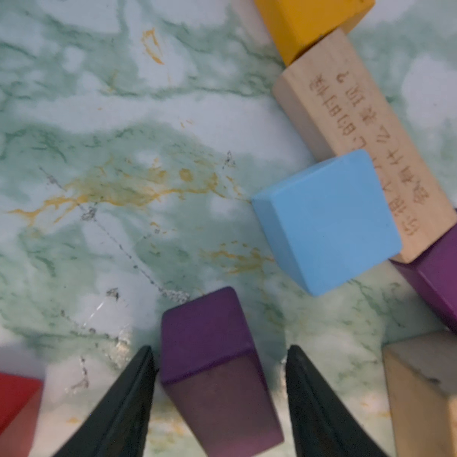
Q: If the blue block located at (328, 221) and the purple brick located at (206, 336) swapped places, which one would move leftward in the picture, the purple brick located at (206, 336) or the blue block located at (328, 221)?
A: the blue block
Q: If something is placed just right of the tan block located at (455, 396) in the picture, is it on the side of the tan block located at (455, 396) that faces the blue block located at (328, 221)?
A: no
Q: Which side of the purple brick located at (206, 336), right or left in the camera view, faces away from the tan block located at (455, 396)?
A: left
